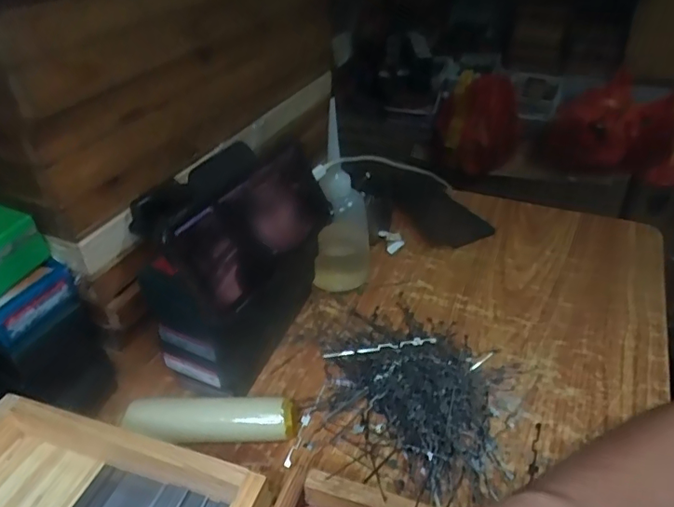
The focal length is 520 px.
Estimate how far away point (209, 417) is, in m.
0.378
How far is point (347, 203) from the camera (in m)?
0.477
